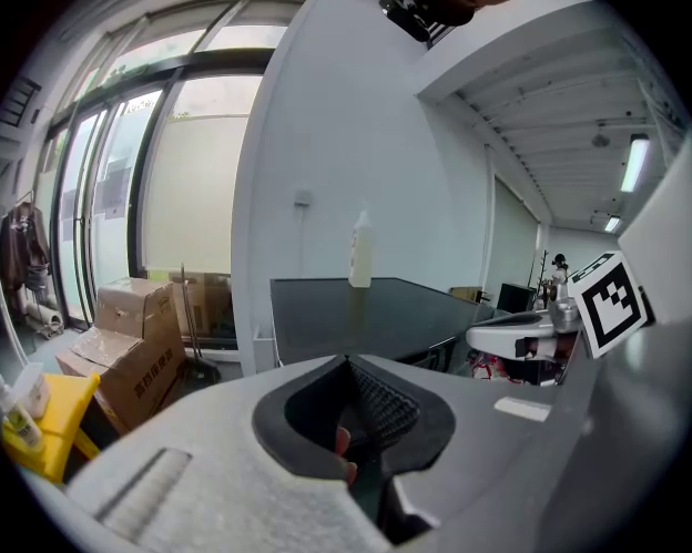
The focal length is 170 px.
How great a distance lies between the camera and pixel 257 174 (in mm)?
753

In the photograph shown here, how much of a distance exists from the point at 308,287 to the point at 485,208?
2048mm

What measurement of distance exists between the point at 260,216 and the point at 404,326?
871 mm

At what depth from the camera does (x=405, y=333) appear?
0.797ft

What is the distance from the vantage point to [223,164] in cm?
87.7

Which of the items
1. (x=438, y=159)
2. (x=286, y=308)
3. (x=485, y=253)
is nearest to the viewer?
(x=286, y=308)

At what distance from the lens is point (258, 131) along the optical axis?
26.91 inches

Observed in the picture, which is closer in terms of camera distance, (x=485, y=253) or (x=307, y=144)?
(x=307, y=144)

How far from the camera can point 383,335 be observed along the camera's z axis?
0.235 meters

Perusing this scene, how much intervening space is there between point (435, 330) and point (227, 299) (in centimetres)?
149.8

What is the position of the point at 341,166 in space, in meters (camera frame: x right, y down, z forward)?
(-0.029, -0.651, 0.889)

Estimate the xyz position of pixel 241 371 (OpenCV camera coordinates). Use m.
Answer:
(-0.793, 0.724, 1.049)

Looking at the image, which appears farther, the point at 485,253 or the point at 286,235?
the point at 485,253

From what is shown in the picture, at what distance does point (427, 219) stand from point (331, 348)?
4.209 feet

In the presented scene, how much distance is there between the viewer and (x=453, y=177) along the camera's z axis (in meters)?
1.201

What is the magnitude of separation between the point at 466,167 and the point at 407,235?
1059 millimetres

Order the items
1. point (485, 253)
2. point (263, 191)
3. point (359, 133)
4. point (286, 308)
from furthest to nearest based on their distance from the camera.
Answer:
point (485, 253) → point (359, 133) → point (263, 191) → point (286, 308)

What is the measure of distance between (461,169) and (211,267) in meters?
2.262

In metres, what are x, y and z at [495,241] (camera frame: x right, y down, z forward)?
(2.063, -0.493, 1.846)

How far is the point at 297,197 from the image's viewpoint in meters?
0.850

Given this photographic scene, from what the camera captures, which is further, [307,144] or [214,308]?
[214,308]

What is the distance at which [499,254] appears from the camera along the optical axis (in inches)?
77.33

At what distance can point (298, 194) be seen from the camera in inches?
33.39
